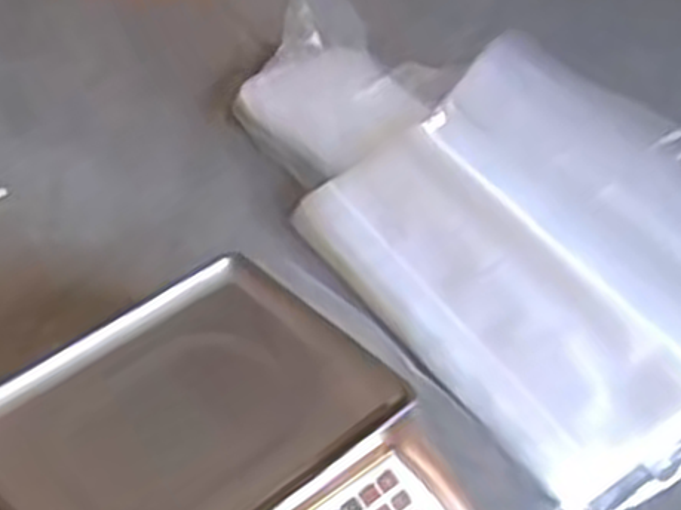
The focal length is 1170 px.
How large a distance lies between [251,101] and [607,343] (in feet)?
1.78

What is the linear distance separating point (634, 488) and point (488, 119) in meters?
0.46

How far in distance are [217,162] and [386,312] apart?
0.937ft

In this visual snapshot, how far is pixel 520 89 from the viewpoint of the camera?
1338 mm

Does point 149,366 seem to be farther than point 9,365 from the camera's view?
No

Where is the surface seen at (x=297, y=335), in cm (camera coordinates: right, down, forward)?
(-3.8, 7.0, 102.2)

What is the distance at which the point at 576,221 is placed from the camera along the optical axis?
1.24 metres

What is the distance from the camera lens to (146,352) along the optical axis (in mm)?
978

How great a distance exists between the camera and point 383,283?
122.6 centimetres

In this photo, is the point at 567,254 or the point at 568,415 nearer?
the point at 568,415

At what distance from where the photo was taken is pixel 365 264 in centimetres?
124.3

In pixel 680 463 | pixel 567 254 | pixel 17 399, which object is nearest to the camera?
pixel 17 399

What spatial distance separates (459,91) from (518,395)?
0.41m

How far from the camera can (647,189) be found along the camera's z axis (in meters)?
1.24

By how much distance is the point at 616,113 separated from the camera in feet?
4.25

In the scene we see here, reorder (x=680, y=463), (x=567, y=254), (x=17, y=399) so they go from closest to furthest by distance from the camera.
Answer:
1. (x=17, y=399)
2. (x=680, y=463)
3. (x=567, y=254)

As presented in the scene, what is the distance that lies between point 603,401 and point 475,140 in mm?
348

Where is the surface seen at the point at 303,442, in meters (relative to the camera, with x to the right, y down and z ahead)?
(-0.031, 0.155, 0.977)

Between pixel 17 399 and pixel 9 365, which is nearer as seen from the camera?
pixel 17 399

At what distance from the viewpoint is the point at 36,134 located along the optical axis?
1.53 m

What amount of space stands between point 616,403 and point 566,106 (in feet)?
1.19

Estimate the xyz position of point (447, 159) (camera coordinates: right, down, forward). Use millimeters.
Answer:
(119, -108, 1317)

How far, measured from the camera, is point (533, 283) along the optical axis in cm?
119.4
